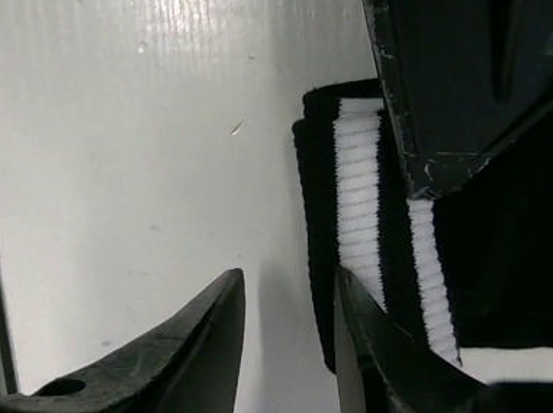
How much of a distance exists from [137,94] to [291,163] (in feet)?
0.158

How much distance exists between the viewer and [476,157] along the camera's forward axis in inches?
5.20

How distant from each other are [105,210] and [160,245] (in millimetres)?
19

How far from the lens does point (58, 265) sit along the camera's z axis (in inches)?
7.00

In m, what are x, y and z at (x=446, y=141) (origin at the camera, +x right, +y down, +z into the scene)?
(0.038, -0.015, 0.127)

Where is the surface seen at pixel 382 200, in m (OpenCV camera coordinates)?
(0.028, -0.001, 0.149)

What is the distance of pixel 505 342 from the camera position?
0.169 metres

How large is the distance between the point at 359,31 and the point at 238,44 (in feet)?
0.110

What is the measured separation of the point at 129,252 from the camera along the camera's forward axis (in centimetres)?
17.5

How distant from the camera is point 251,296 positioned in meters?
0.174

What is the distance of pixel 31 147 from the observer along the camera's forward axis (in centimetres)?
17.1

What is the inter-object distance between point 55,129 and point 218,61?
0.170ft

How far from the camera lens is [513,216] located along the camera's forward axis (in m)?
0.160

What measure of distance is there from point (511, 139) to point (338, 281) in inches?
2.10

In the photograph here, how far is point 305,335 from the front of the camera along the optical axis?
17.5 centimetres

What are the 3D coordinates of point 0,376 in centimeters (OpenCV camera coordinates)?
(-8.9, 5.5, 18.7)

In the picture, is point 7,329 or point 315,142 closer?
point 315,142

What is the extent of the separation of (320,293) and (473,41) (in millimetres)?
84

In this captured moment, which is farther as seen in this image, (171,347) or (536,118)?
(536,118)

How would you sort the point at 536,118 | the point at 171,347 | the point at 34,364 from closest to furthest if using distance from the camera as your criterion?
the point at 171,347, the point at 536,118, the point at 34,364

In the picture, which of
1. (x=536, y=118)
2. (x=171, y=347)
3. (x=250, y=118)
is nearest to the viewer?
(x=171, y=347)

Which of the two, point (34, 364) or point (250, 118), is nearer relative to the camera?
point (250, 118)

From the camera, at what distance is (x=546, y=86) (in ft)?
0.376
